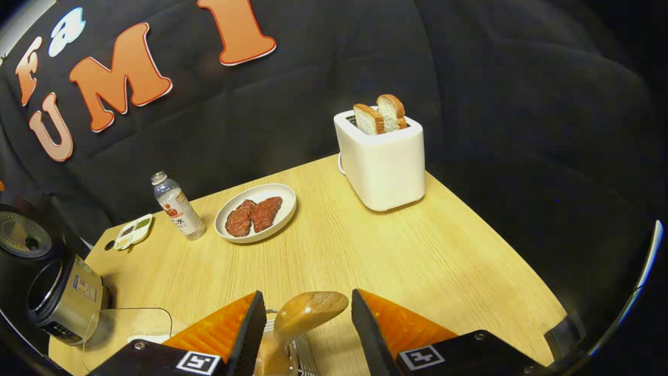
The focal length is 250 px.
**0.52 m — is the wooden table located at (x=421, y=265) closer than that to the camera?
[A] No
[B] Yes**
B

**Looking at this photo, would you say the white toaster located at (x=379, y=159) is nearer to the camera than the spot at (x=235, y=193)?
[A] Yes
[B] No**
A

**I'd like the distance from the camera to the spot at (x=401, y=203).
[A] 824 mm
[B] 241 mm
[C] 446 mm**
C

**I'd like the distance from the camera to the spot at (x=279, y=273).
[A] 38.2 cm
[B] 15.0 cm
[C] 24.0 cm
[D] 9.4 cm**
A

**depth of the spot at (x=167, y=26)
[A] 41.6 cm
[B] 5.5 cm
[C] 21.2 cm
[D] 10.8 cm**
A

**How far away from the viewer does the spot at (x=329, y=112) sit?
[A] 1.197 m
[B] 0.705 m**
B

